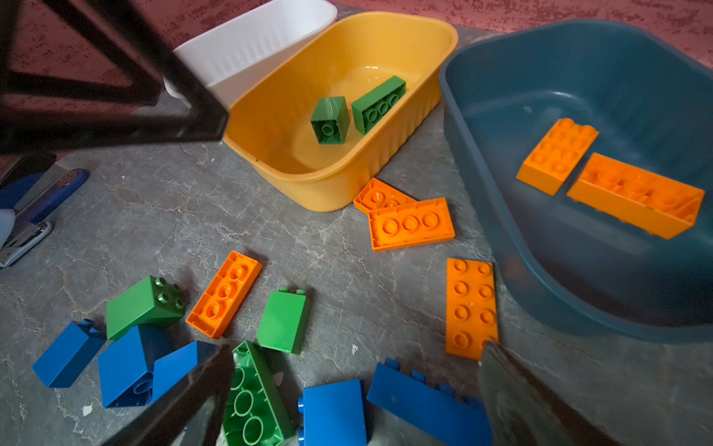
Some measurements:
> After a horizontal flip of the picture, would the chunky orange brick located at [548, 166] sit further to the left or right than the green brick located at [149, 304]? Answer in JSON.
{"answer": "left"}
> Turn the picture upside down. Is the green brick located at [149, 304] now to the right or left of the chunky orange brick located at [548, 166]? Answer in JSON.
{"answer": "right"}
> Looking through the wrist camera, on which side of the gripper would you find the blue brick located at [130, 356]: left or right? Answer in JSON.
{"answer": "left"}
